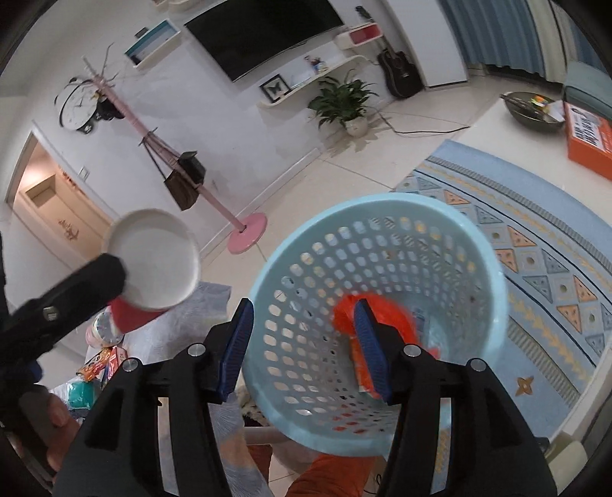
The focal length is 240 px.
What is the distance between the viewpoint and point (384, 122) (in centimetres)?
166.0

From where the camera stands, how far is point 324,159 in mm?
1748

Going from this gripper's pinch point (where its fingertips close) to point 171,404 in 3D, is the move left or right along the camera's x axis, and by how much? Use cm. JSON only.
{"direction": "left", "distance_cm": 3.9}

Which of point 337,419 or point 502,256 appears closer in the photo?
point 337,419

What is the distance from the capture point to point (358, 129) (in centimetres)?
160.6

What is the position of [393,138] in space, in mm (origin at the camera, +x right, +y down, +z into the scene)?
(621, -782, 1463)

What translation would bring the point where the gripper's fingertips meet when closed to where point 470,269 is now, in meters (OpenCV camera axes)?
(0.157, -0.017, 0.057)

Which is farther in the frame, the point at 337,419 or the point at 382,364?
the point at 337,419

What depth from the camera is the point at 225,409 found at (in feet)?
0.470

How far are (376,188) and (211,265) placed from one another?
1.309 m

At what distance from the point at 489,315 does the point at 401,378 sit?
128 millimetres

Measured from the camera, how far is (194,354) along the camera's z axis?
7.0 cm

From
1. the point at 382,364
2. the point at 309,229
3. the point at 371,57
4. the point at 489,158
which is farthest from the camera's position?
the point at 371,57

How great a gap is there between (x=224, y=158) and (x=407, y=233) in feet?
5.257

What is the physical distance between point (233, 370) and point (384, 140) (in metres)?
1.746

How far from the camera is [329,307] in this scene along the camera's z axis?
358 millimetres

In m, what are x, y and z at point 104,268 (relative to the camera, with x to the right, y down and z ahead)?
(-0.079, 0.008, 0.067)

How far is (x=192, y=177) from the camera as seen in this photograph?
1.290m

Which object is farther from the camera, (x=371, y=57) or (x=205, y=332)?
(x=371, y=57)

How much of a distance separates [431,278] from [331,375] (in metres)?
0.193

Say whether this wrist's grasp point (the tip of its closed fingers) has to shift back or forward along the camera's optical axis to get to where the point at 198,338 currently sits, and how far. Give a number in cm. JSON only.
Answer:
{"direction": "forward", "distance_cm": 5.6}

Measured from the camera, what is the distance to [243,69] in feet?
3.969

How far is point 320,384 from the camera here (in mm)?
265

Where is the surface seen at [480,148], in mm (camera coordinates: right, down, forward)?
(517, -297, 509)

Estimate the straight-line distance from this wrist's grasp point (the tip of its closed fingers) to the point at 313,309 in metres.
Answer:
0.214

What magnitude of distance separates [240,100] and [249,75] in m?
0.209

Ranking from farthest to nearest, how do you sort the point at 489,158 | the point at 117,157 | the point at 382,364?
1. the point at 117,157
2. the point at 489,158
3. the point at 382,364
